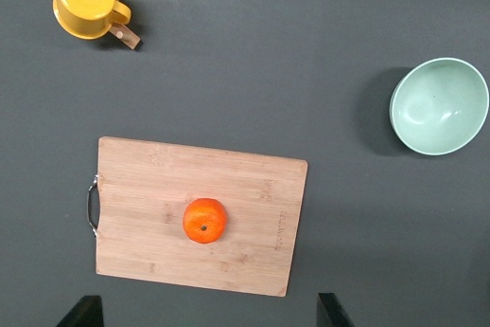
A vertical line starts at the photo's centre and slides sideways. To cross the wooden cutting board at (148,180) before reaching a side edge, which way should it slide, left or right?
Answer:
Left.
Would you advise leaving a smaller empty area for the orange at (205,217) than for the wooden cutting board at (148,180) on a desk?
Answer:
Yes.
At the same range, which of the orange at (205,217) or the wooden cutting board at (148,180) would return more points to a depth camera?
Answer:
The wooden cutting board.
